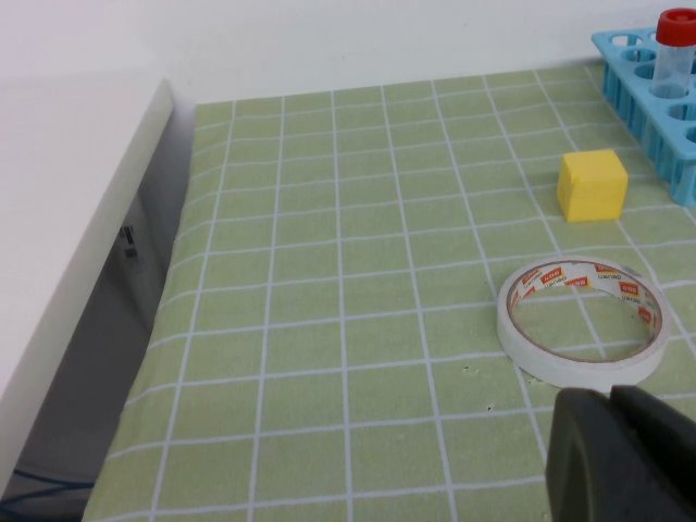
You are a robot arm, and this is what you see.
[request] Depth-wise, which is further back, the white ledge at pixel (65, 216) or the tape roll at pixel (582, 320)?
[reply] the white ledge
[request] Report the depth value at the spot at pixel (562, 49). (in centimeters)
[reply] 68.8 centimeters
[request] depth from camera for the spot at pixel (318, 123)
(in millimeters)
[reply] 666 millimeters
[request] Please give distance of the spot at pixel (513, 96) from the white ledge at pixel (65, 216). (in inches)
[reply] 17.0 inches
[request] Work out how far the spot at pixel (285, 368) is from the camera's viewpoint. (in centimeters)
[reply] 41.0 centimeters
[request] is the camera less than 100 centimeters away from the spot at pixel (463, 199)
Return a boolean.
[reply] true
